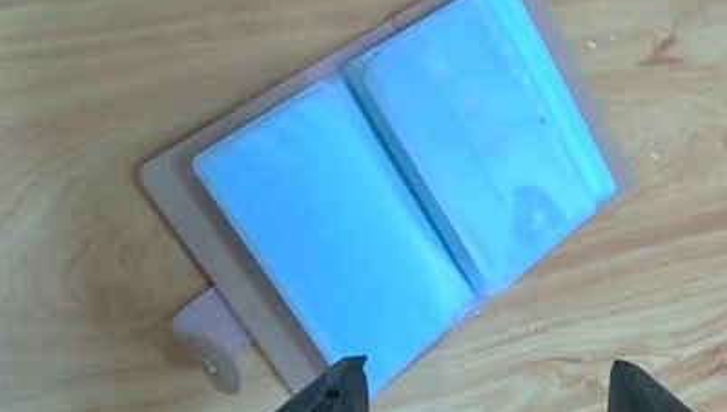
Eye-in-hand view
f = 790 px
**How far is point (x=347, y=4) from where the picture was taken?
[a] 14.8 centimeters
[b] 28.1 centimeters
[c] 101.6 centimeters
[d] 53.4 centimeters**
b

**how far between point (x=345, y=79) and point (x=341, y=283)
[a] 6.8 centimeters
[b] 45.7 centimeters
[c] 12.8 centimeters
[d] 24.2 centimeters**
a

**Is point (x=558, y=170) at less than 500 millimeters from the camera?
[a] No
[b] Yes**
b

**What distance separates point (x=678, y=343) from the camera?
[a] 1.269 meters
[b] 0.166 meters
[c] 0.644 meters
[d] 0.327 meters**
d

